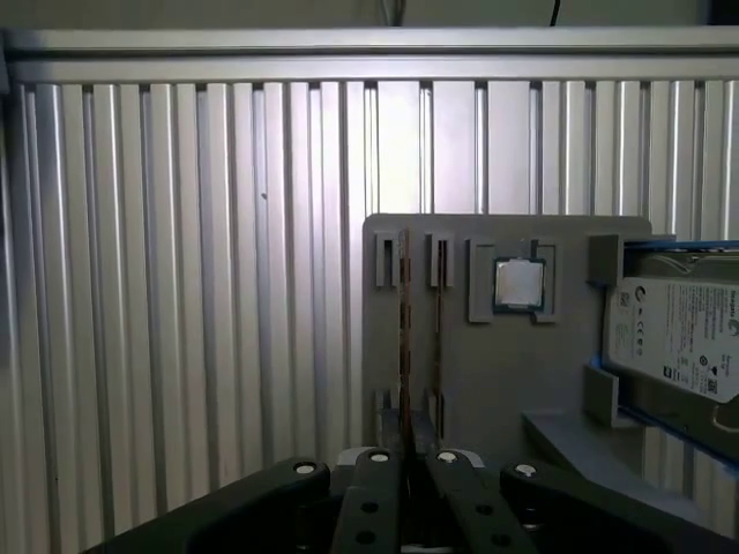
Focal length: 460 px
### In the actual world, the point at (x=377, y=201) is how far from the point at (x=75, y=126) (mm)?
218

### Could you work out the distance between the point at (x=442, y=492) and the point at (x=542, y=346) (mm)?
254

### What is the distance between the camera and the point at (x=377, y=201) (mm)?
323

